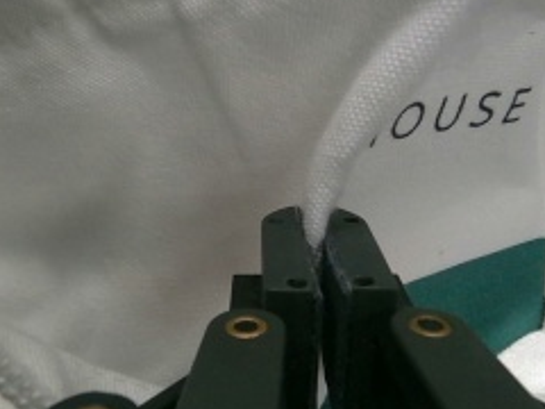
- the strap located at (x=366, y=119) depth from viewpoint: 0.100m
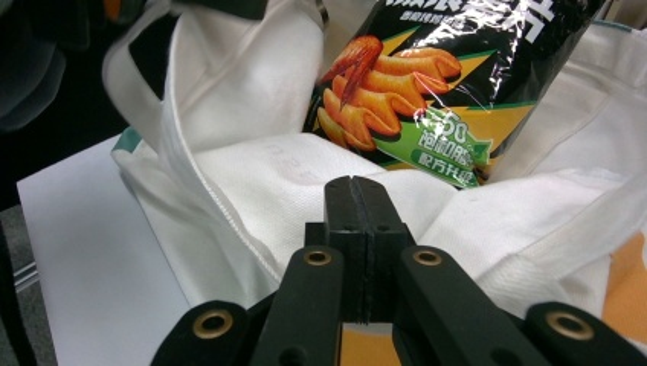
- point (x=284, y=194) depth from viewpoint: 0.125m
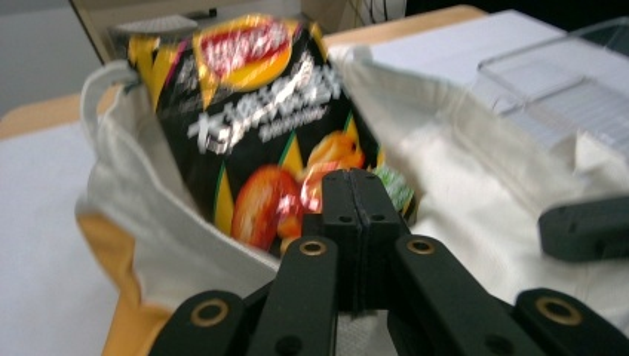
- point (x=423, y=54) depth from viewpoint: 0.471m
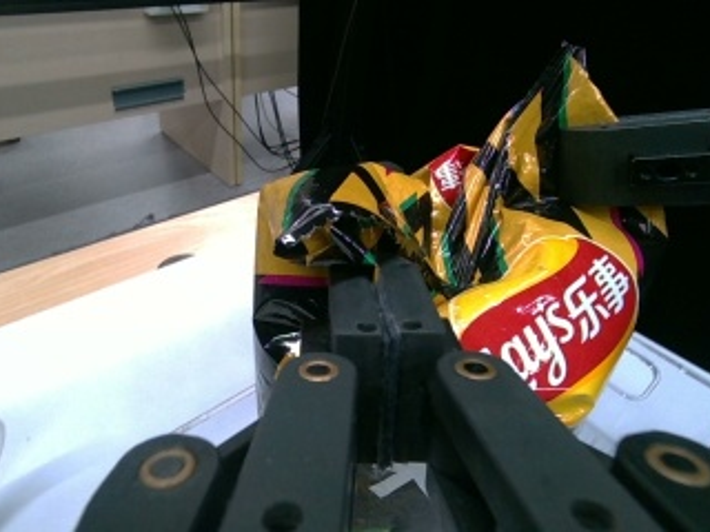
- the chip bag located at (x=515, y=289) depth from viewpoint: 0.117m
